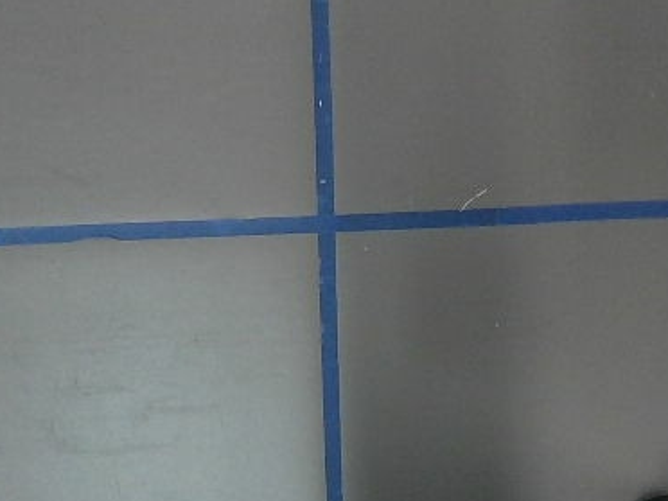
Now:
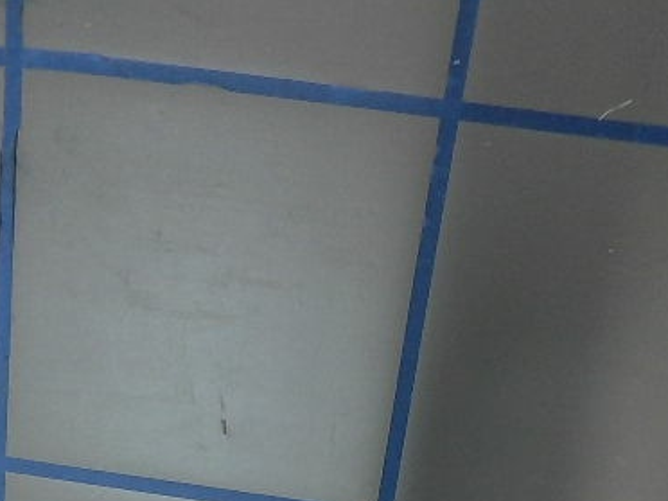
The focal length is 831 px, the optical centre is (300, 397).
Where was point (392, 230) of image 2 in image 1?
[293, 341]
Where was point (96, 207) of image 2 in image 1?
[11, 366]
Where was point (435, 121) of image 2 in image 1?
[313, 236]
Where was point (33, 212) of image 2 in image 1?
out of view
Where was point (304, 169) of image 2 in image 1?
[201, 299]
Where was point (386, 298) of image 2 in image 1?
[301, 404]
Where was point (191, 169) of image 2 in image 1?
[96, 317]
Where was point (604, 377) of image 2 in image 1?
[516, 441]
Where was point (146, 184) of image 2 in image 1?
[56, 337]
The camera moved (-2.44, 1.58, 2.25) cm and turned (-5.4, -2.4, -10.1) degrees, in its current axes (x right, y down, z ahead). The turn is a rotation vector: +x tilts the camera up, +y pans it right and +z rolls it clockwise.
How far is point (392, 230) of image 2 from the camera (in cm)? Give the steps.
In image 1: (293, 341)
Lens distortion: small
Corrected for the turn = (293, 341) rotated by (5.4, 2.4, 10.1) degrees = (345, 265)
Disparity in x = 345 - 392 = -47 px
Pixels from centre = 345 - 300 = 45 px
Depth = (focal length * move right - pixels from centre * move ahead) / disparity = (831 * (-2.44) - 45 * 2.25) / (-47) = (-2027.64 - 101.25) / (-47) = -2128.89 / (-47) = 45.3 cm
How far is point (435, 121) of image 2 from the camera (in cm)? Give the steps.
In image 1: (313, 236)
Lens distortion: small
Corrected for the turn = (313, 236) rotated by (5.4, 2.4, 10.1) degrees = (384, 161)
Disparity in x = 384 - 435 = -51 px
Pixels from centre = 384 - 300 = 84 px
Depth = (focal length * move right - pixels from centre * move ahead) / disparity = (831 * (-2.44) - 84 * 2.25) / (-51) = (-2027.64 - 189) / (-51) = -2216.64 / (-51) = 43.5 cm
